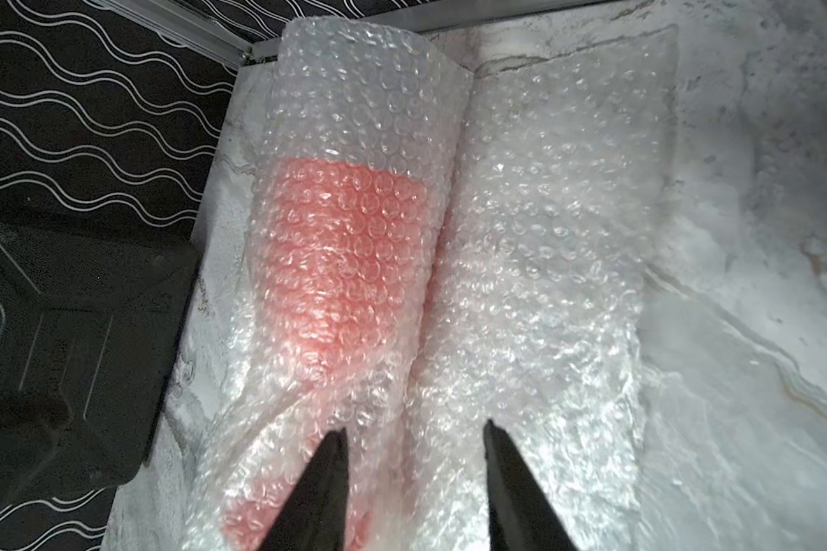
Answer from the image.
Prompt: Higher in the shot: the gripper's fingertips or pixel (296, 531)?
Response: The gripper's fingertips

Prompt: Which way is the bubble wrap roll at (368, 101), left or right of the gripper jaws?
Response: Left

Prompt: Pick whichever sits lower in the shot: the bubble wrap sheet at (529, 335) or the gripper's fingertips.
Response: The gripper's fingertips

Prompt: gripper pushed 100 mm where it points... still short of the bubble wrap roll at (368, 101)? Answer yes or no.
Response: Yes

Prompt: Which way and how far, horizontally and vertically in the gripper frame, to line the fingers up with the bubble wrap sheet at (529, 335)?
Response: 47 mm right, 45 mm down

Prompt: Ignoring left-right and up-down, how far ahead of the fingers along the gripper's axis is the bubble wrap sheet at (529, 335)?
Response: 89 mm

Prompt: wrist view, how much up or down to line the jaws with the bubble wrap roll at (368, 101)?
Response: 42 mm up

